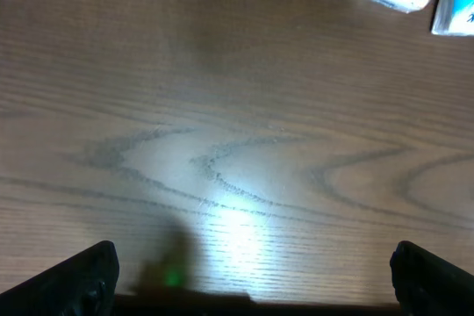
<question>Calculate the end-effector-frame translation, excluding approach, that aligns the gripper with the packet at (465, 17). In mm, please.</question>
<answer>175mm to the right, 74mm up</answer>
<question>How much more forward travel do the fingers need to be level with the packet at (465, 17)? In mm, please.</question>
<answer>188mm</answer>
